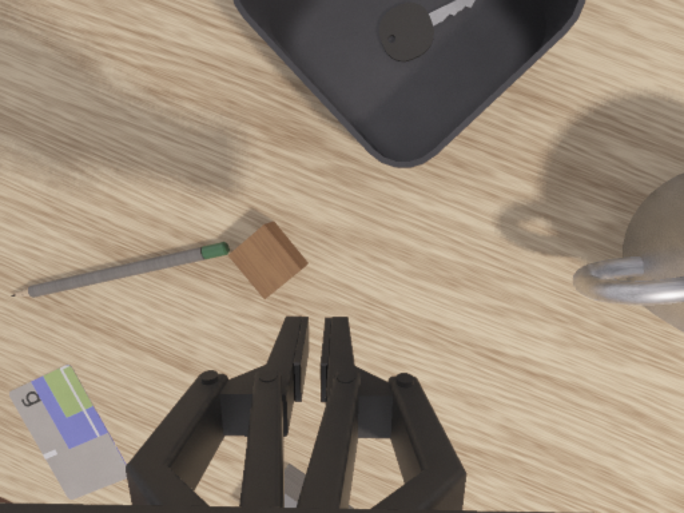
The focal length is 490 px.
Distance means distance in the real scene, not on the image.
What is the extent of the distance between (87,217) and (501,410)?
273 mm

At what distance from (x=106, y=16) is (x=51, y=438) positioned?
272mm

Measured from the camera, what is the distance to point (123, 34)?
276mm

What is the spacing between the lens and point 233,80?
27.1 cm

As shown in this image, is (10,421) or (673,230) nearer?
(673,230)

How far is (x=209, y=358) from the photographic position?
30.3 cm

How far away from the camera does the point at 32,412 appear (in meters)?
0.33

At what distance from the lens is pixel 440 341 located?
28.0 cm

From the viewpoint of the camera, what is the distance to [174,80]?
0.905 feet

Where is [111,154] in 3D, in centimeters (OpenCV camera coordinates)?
(-13.7, -6.1, 28.9)

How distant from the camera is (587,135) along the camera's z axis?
9.83 inches

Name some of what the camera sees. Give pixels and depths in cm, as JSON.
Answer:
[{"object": "block", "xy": [267, 259], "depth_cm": 26.6}, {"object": "card", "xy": [70, 432], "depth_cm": 32.7}, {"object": "bin", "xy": [418, 86], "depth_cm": 25.5}, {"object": "pen", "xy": [126, 270], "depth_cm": 29.2}]

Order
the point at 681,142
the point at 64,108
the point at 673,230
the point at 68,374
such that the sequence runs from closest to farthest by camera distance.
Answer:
1. the point at 673,230
2. the point at 681,142
3. the point at 64,108
4. the point at 68,374

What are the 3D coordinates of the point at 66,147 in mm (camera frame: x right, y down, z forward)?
(-166, -65, 293)

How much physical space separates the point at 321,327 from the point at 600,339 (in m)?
0.15

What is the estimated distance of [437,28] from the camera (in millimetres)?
248

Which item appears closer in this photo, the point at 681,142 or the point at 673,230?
the point at 673,230

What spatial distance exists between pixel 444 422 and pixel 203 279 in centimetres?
16.7
